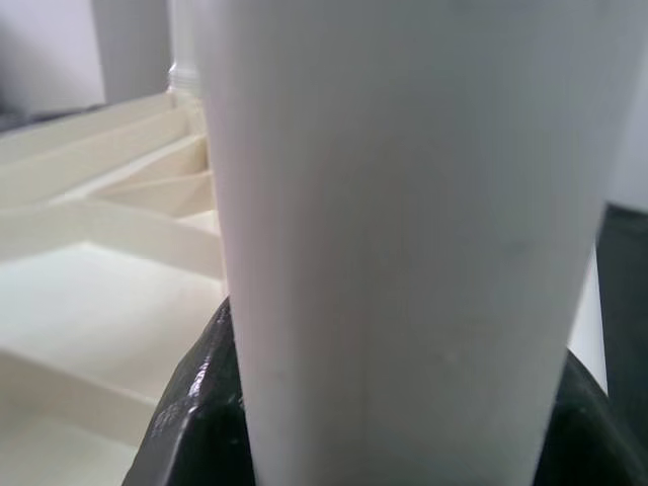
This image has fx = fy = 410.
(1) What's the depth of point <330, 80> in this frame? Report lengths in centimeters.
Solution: roughly 4.4 centimetres
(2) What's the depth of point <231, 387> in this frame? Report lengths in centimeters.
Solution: roughly 6.0 centimetres
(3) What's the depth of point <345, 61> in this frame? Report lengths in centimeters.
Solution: roughly 4.3 centimetres
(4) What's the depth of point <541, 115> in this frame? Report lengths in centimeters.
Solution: roughly 4.5 centimetres
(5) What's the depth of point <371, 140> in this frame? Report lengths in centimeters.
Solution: roughly 4.5 centimetres
